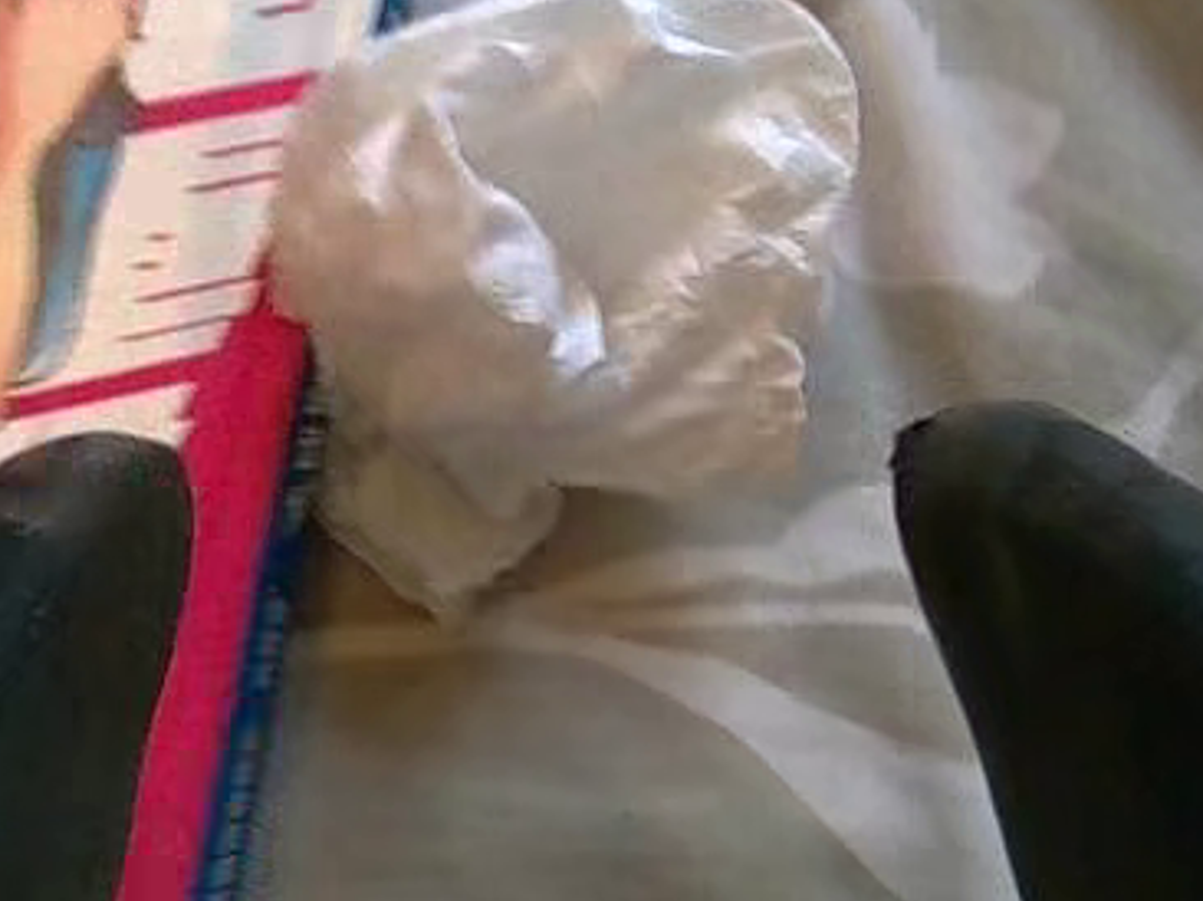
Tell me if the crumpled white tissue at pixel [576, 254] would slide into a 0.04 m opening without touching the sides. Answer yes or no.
No
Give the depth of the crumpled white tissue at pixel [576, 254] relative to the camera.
Around 0.125 m
